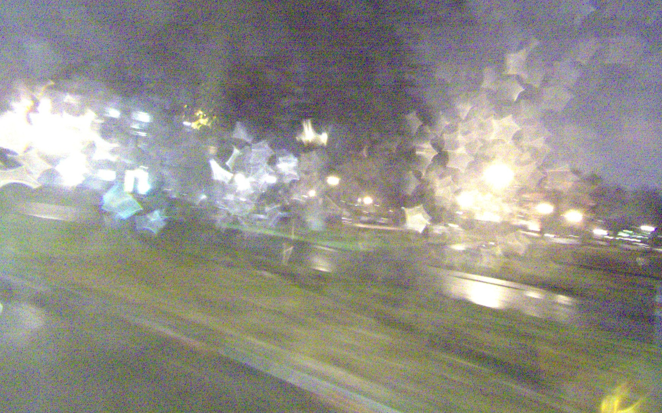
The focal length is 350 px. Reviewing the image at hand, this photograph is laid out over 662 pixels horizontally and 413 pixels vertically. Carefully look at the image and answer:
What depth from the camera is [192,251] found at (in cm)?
704

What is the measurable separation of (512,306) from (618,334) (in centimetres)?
164

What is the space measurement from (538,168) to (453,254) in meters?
26.5

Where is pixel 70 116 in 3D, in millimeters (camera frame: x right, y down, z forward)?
(-33461, -11193, 45072)

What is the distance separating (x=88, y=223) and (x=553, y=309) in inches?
545

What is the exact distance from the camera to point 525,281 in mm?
9876

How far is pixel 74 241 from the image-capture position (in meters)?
7.92

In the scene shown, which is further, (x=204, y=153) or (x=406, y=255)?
(x=406, y=255)

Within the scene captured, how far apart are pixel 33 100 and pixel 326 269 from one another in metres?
52.8

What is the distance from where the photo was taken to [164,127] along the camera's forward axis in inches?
1971

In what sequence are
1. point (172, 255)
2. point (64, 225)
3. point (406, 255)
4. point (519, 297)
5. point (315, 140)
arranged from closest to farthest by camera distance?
point (172, 255) → point (519, 297) → point (64, 225) → point (406, 255) → point (315, 140)

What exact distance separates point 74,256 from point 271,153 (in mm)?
19638

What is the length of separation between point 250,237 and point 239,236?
459mm

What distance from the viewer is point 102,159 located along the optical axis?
46852mm

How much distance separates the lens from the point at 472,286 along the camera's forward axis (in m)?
8.48

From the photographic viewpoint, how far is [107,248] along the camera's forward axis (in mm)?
7606

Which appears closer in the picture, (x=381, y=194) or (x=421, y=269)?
(x=421, y=269)

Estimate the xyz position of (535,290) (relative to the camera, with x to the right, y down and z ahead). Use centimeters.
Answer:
(533, 210, 905)

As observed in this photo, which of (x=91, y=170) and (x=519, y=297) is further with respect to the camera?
(x=91, y=170)

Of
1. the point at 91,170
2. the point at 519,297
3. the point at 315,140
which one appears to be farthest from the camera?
the point at 91,170

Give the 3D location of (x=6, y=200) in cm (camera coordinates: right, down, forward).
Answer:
(-1536, -28, 1645)

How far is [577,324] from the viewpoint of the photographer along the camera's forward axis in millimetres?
6126

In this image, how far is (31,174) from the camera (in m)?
43.7
